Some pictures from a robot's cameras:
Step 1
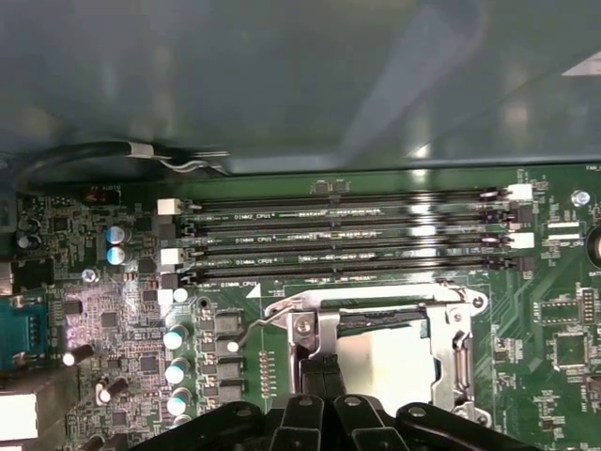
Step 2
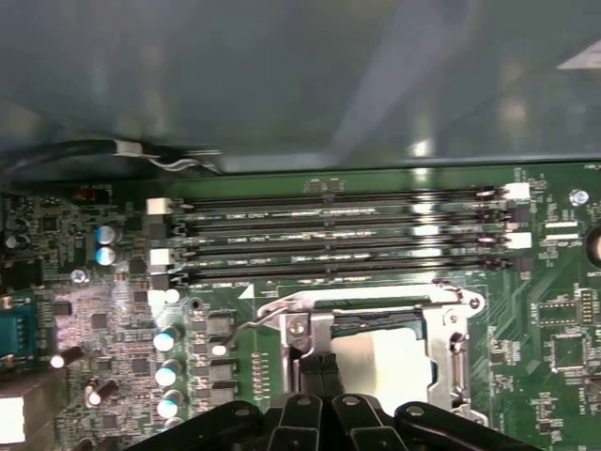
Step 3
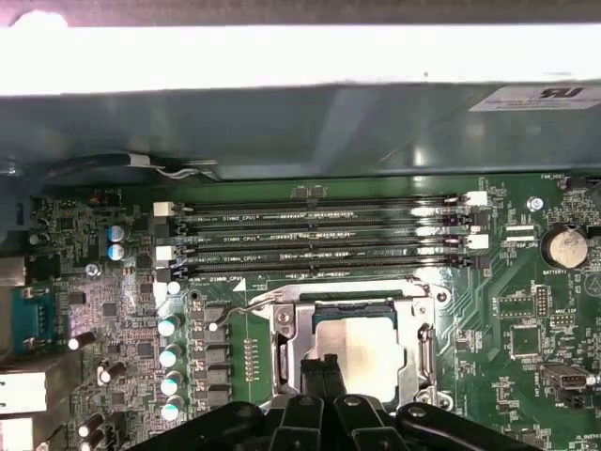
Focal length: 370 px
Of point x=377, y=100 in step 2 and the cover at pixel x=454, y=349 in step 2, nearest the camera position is point x=377, y=100 in step 2.
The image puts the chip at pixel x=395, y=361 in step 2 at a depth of sixteen centimetres.
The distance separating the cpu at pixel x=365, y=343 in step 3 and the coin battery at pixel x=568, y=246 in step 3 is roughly twelve centimetres.
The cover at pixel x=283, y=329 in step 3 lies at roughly nineteen centimetres from the camera.
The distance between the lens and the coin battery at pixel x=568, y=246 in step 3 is nineteen centimetres.
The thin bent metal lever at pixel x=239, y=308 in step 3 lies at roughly nineteen centimetres from the camera.
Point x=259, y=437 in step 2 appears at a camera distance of ten centimetres.
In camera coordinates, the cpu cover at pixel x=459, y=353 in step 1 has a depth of seventeen centimetres.
